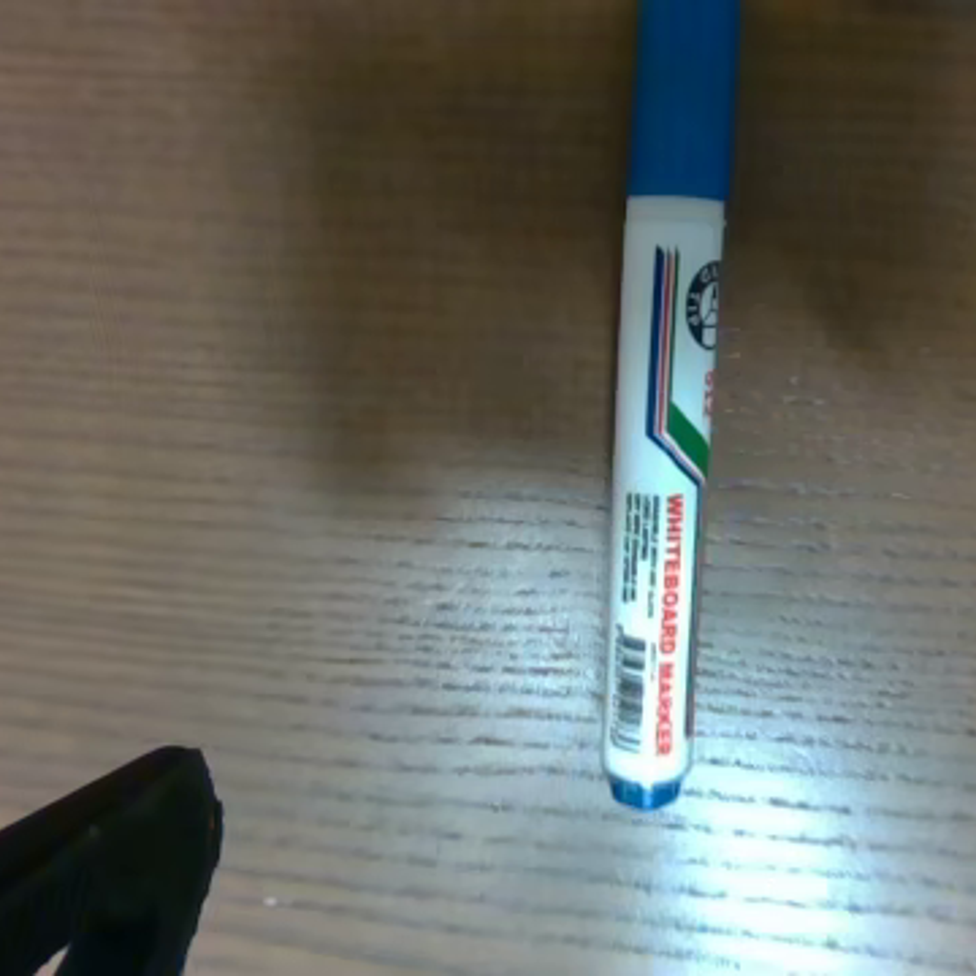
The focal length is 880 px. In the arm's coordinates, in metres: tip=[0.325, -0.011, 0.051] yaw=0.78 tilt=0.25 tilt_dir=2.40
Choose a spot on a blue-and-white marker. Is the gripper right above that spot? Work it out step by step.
Blue-and-white marker: at (684, 71)
Where the gripper would land: (615, 640)
Error right in the picture ≈ 0.009 m
Error up in the picture ≈ 0.085 m
Picture right, in the arm's axes = (cos(yaw), sin(yaw)) = (cos(0.78), sin(0.78)) = (0.711, 0.703)
Picture up, in the arm's axes = (-sin(yaw), cos(yaw)) = (-0.703, 0.711)
Move = error right * picture right + error up * picture up = 0.009 * (0.711, 0.703) + 0.085 * (-0.703, 0.711) = (-0.053, 0.067) m
New position = tip + move = (0.325, -0.011) + (-0.053, 0.067) = (0.272, 0.056) m
Distance to move = sqrt((-0.053)^2 + 0.067^2) = 0.085 m
Lined up (within 0.02 m)? 0.085 >= 0.02, so no
